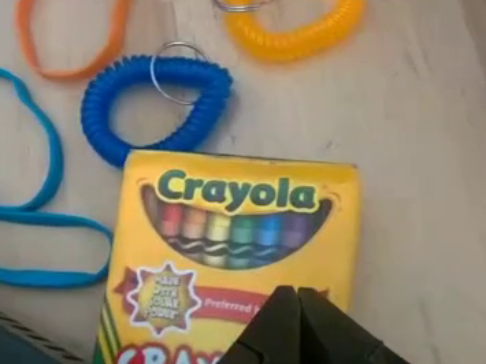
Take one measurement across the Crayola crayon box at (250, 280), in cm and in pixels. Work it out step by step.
True size ≈ 7.0 cm
Edge pixels: (111, 270), (351, 288)
Apparent size = √((351 - 111)² + (288 - 270)²) = 241 px
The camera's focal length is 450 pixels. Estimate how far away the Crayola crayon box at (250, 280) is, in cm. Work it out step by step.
Distance = focal length × true size / apparent size = 450 × 7.0 / 241 = 13.1 cm
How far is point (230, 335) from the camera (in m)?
0.12
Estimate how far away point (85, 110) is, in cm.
16.7
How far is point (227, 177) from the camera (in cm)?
13.2
